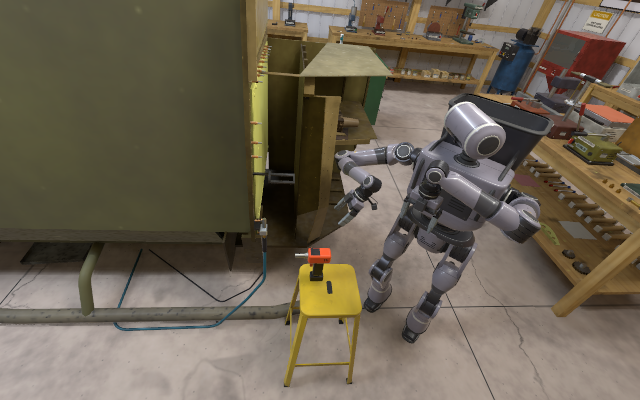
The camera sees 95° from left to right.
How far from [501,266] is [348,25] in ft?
15.176

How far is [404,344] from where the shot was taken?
6.068 feet

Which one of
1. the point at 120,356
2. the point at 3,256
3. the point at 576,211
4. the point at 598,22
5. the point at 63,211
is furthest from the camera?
the point at 598,22

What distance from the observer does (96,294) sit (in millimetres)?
1897

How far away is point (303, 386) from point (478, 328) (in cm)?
122.7

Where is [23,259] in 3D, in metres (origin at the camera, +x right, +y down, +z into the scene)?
(-2.031, 0.408, 2.019)

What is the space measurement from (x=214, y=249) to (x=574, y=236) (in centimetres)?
286.0

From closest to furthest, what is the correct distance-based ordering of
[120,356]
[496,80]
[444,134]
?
[444,134]
[120,356]
[496,80]

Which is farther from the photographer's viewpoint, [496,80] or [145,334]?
[496,80]

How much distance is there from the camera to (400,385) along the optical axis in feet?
5.461

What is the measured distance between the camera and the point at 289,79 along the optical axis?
2.086 meters

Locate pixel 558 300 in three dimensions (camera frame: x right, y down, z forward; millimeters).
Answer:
(1807, 762, 2233)

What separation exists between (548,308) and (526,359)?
0.535 meters

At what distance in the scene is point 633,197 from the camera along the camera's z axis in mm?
1765

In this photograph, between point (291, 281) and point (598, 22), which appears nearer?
point (291, 281)

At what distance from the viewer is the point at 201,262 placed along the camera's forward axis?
217.0 centimetres

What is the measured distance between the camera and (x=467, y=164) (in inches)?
45.18

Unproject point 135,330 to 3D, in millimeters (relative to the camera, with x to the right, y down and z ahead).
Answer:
(-1089, 770, 1739)

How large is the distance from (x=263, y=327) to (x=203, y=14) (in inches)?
65.31

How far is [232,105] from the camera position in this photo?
121.7cm

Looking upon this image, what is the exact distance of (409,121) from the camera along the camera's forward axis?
4597 mm

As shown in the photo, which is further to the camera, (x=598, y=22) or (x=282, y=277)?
(x=598, y=22)

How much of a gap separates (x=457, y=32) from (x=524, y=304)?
5.344 m
